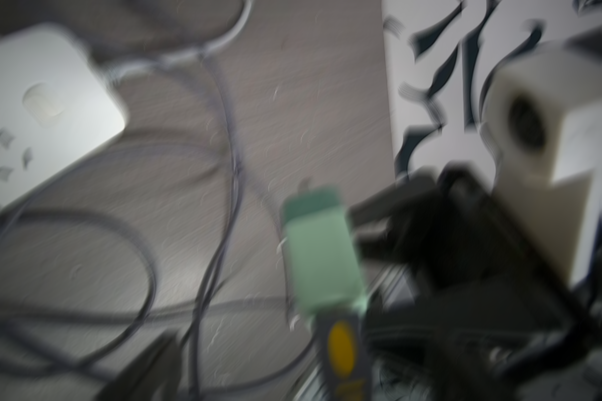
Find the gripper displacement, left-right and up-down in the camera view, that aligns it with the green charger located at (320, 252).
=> 0 in right, 1 in up
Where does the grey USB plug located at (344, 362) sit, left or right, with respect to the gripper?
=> right
